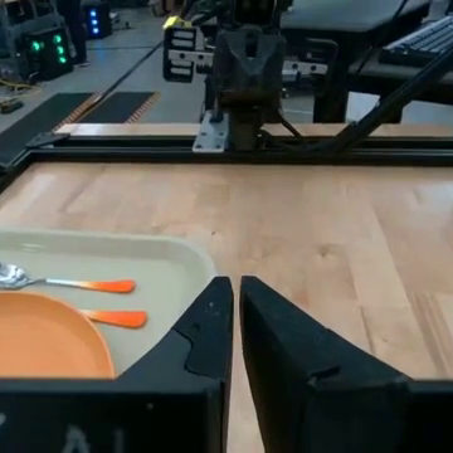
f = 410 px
Query: What translation, sideways and vertical only, points the jaws at the fork?
Result: 3.0 inches left, 6.1 inches down.
Query: How big is the sideways gap from the hand to the spoon, and which way?
Result: 8.4 inches left.
